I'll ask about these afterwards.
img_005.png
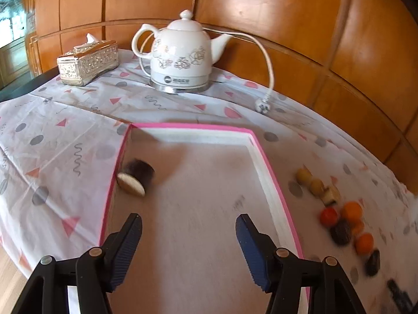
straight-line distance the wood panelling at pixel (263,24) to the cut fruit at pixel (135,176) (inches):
18.1
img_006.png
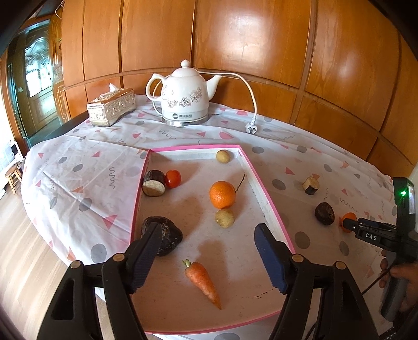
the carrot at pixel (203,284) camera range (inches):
5.6
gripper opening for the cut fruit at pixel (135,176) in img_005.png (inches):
1.4
